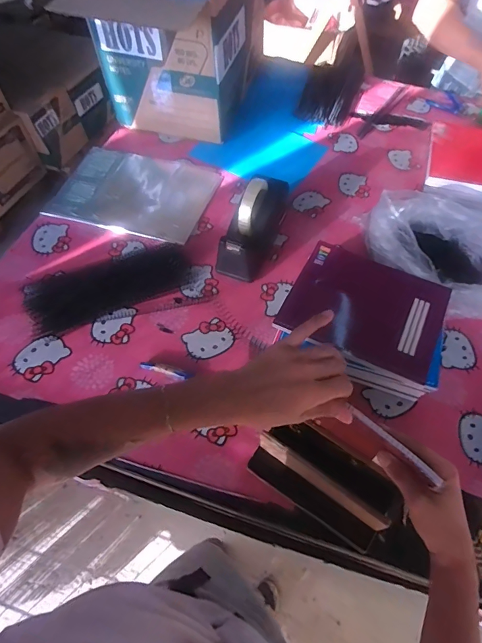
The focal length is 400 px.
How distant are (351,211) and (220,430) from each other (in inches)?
21.99

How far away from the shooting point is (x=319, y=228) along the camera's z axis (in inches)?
33.59

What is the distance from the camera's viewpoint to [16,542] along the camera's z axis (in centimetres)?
136.6

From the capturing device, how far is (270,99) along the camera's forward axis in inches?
43.04

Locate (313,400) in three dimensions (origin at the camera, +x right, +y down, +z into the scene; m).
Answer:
(0.073, 0.078, 0.390)

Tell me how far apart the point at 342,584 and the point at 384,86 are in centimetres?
154.8

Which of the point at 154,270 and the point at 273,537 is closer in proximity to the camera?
the point at 273,537

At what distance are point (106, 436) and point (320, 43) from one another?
2630 millimetres

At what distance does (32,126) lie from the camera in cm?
206.8

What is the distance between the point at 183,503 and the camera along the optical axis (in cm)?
60.8

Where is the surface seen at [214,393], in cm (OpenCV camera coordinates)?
(-2.5, 7.2, 40.1)

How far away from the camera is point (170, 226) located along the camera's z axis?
0.850 meters

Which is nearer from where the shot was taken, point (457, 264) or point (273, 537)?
point (273, 537)

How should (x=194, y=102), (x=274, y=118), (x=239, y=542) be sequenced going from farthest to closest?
(x=239, y=542) > (x=274, y=118) > (x=194, y=102)

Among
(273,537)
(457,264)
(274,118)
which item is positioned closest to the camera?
(273,537)

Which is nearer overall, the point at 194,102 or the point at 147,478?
the point at 147,478

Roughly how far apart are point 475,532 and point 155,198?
0.863m

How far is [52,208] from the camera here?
899mm

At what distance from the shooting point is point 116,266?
751 mm

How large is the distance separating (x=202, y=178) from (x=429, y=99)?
0.746 m

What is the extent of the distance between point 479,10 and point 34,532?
2.000 meters

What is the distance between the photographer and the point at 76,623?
261 mm

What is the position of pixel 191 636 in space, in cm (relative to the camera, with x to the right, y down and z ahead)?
(-3.3, 21.8, 28.3)
